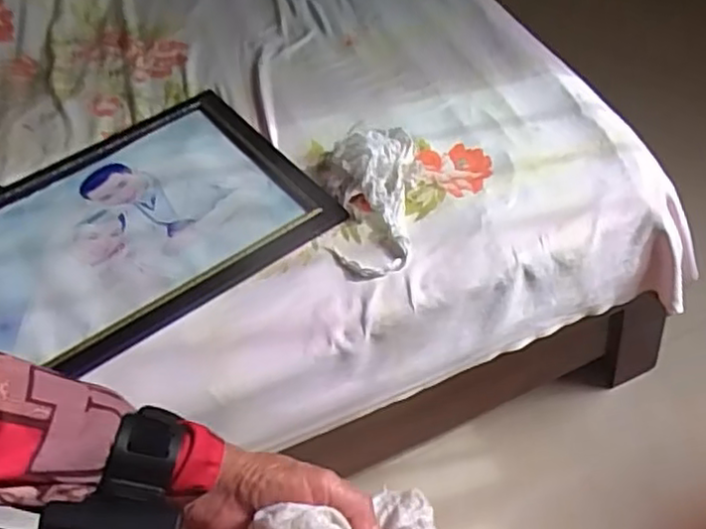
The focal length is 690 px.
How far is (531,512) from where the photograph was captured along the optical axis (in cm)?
120.4

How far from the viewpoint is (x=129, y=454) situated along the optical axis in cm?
40.1

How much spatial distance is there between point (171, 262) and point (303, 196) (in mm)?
222

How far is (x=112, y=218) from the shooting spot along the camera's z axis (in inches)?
46.56

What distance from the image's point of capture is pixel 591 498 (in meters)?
1.189

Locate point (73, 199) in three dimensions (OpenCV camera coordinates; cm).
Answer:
(-45.7, -10.5, 123.5)

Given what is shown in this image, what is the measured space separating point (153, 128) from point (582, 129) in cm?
74.8

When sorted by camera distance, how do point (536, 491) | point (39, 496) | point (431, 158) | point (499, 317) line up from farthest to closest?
1. point (536, 491)
2. point (431, 158)
3. point (499, 317)
4. point (39, 496)

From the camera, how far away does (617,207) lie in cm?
99.4

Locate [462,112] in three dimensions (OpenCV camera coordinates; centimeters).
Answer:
(18.9, -25.8, 117.8)

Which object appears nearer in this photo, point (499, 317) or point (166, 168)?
point (499, 317)

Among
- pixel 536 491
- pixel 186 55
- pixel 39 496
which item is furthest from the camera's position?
pixel 186 55

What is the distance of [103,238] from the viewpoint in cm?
114.3

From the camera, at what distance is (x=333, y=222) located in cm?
105.9

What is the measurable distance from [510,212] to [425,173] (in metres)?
0.150

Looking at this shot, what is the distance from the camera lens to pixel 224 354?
96.5 centimetres

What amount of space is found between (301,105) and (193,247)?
347 millimetres

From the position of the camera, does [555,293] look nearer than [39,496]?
No

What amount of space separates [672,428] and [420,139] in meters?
0.710

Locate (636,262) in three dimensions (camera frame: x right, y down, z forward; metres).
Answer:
(0.439, -0.004, 1.023)

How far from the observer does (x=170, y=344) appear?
3.213 feet

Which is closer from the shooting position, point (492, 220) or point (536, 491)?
point (492, 220)

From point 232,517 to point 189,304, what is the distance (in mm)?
645
